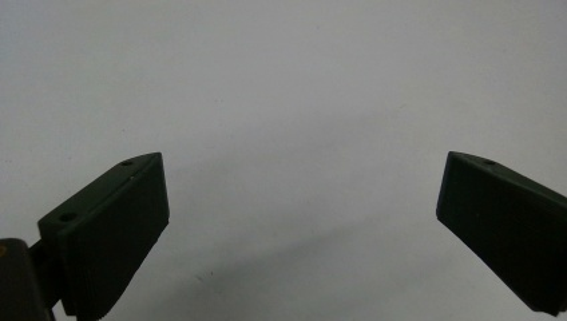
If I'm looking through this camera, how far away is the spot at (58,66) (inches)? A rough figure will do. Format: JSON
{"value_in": 6}

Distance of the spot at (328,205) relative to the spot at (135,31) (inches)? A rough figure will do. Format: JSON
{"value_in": 6}

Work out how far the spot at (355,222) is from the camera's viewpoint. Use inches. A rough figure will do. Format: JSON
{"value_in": 6}

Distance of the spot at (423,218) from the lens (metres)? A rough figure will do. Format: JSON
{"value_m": 0.16}

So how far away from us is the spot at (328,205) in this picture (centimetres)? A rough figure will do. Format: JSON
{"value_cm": 16}

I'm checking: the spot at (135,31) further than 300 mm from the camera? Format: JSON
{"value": false}

